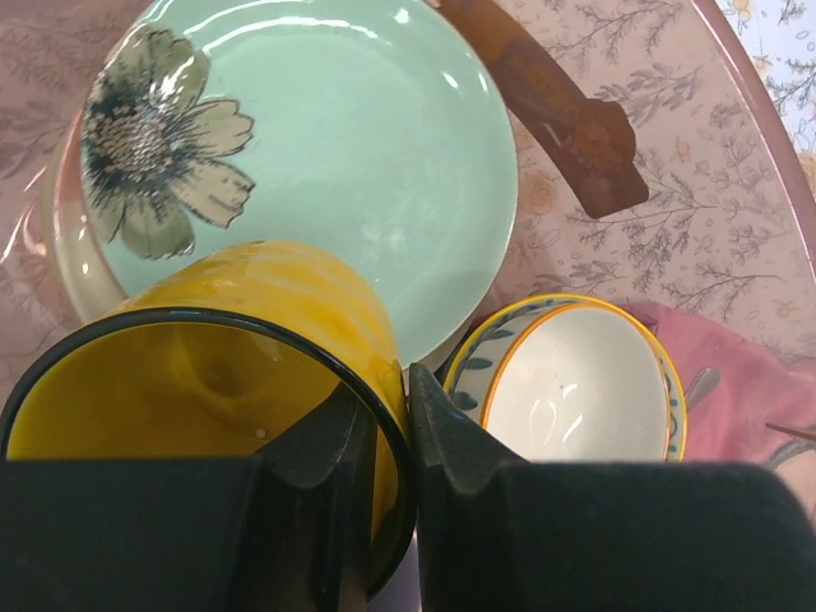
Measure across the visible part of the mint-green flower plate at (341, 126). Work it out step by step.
Actual size ≈ 19.4 cm
Edge pixels: (88, 100), (514, 207)
Apparent size = sqrt((514 - 88)^2 + (207 - 100)^2) = 439 px
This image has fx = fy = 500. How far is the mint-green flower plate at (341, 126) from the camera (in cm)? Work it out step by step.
Depth = focal length * actual size / apparent size = 500 * 19.4 / 439 = 22.1 cm
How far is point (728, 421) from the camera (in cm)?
37.0
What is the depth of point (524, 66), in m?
0.246
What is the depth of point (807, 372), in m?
0.350
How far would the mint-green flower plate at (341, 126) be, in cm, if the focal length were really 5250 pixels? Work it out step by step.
Depth = focal length * actual size / apparent size = 5250 * 19.4 / 439 = 232.0 cm
